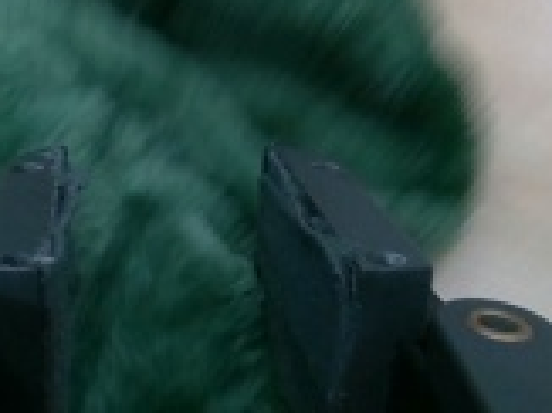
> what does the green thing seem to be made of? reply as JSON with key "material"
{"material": "plush or faux fur fabric"}
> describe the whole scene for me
A gripper's two dark jaws are in the foreground, with a fuzzy green item between and behind them. The item fills much of the frame and looks a bit blurry. A pale surface shows on the right.
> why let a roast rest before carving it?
Resting lets the juices settle so less runs out when you cut it.
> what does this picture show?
It shows a close-up of dark gripper jaws at a furry green item on a pale surface.
> Now find how far the point seen at (69, 49) is from point (397, 110). Give it in cm.
6.9 centimeters.
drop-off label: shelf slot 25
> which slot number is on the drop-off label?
The drop-off label says slot 25.
